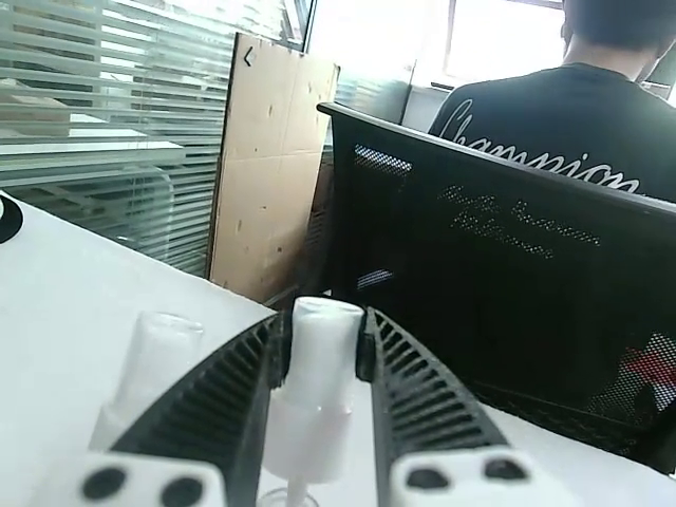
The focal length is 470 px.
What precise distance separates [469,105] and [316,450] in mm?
654

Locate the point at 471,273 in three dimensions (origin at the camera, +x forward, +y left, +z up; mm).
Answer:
(512, -134, -20)

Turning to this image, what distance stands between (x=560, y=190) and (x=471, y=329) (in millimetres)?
204

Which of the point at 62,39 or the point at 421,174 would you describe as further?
the point at 62,39

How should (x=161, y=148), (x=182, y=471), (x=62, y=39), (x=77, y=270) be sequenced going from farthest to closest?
1. (x=161, y=148)
2. (x=62, y=39)
3. (x=77, y=270)
4. (x=182, y=471)

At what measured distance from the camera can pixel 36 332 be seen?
0.336 m

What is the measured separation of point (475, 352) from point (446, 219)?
173 mm

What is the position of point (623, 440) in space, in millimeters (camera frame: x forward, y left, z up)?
(534, -310, -209)

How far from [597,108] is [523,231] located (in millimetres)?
285

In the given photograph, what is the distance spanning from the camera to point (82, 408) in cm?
28.4

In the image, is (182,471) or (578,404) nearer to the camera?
(182,471)

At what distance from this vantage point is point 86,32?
0.791 meters

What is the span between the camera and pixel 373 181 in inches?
20.48

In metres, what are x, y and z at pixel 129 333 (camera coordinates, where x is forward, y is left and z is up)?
(0.358, 0.163, -0.059)

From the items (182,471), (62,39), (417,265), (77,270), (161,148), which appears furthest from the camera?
(161,148)

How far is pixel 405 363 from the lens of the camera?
10.9 centimetres

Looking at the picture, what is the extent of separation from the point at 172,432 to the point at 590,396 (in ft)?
1.787

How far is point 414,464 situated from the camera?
0.245 feet

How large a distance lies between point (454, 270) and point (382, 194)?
115mm

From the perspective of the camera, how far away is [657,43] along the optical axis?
63.7 cm

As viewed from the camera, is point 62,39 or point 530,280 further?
point 62,39

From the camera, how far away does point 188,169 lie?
1.089 m

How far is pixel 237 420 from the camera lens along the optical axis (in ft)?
0.296
